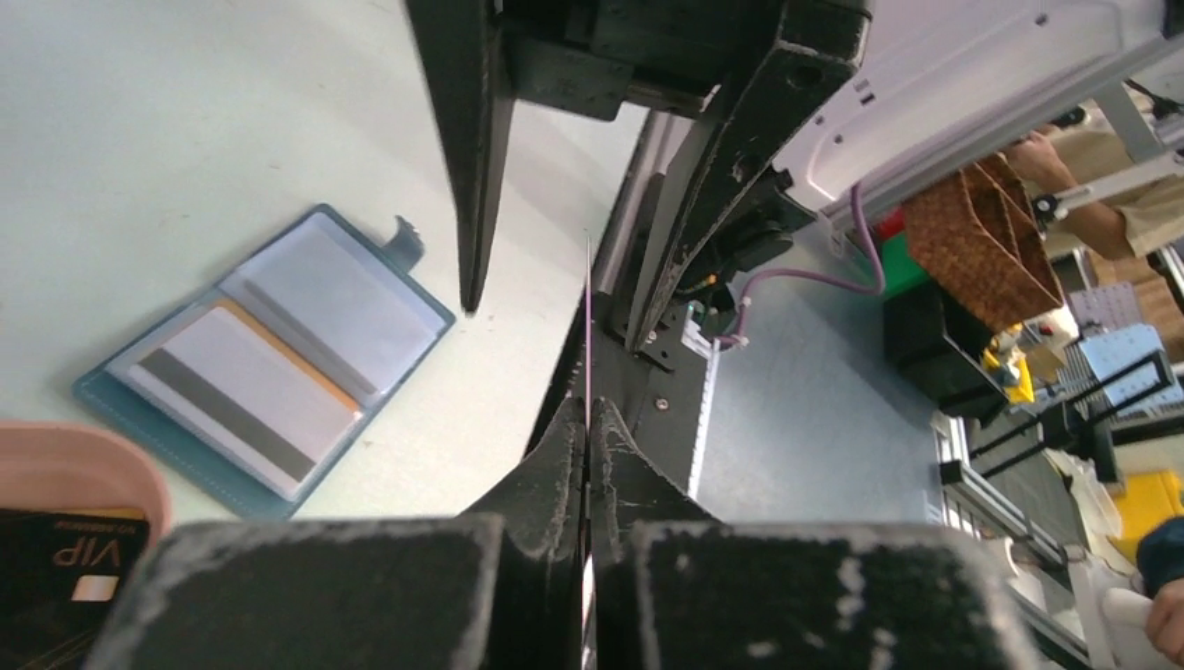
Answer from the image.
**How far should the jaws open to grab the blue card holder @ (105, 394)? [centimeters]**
Just about 10.1 cm.

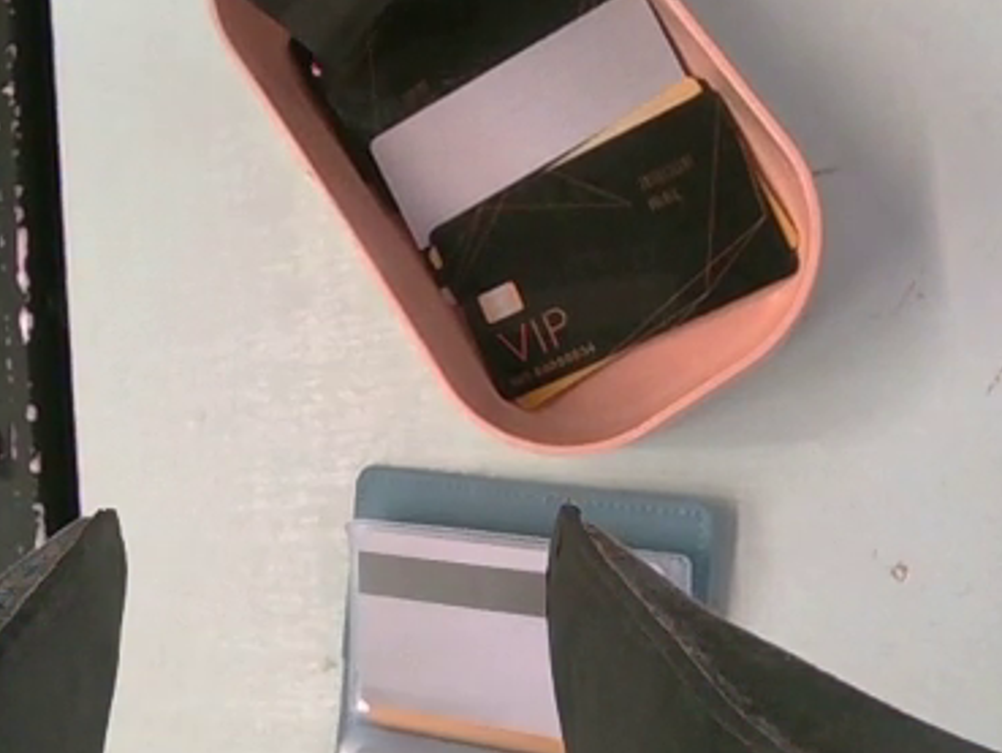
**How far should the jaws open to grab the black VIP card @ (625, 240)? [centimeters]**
Just about 5.3 cm.

